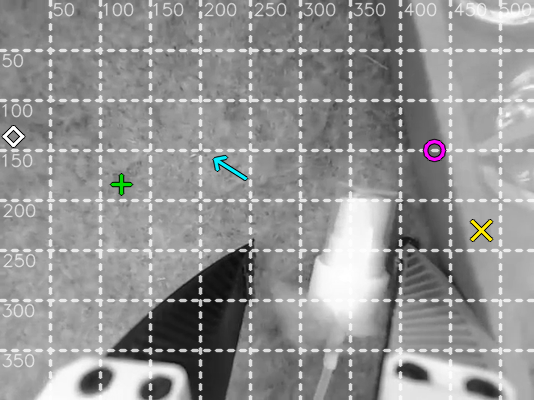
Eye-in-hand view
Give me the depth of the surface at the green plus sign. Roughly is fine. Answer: 126 millimetres.
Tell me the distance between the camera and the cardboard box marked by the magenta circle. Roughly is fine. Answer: 79 millimetres.
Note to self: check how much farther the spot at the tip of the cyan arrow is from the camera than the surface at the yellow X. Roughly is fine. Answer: 48 millimetres.
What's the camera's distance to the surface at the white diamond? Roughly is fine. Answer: 129 millimetres.
